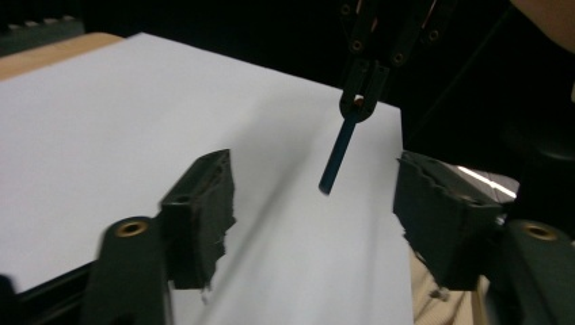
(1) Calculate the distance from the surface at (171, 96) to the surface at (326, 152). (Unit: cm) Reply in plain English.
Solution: The real-world distance between the surface at (171, 96) and the surface at (326, 152) is approximately 22.4 cm.
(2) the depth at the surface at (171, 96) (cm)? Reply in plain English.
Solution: The range from the camera to the surface at (171, 96) is 40.4 cm.
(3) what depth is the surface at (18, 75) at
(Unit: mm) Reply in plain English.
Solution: Seen from the camera, the surface at (18, 75) lies at a depth of 405 mm.
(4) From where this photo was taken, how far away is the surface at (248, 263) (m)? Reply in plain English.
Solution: The camera is separated from the surface at (248, 263) by 0.231 m.
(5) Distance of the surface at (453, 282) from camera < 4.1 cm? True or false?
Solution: false
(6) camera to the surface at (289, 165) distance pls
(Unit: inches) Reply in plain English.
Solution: From where the picture was taken, the surface at (289, 165) is about 13.3 in away.
